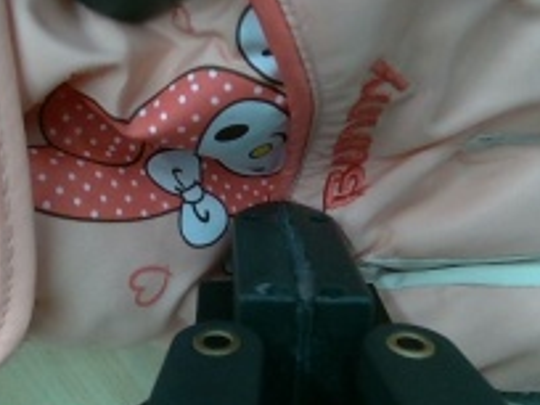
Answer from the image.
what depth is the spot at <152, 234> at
The z-distance from the camera to the spot at <152, 234> is 8.6cm.
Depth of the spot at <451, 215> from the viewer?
Looking through the camera, the spot at <451, 215> is about 9.5cm away.
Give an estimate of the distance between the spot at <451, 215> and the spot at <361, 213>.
Measured point to point, the spot at <451, 215> and the spot at <361, 213> are 1.4cm apart.
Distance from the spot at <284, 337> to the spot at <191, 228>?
The 3D distance between the spot at <191, 228> and the spot at <284, 337> comes to 2.3cm.
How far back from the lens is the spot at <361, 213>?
In this image, the depth of the spot at <361, 213> is roughly 9.7cm.
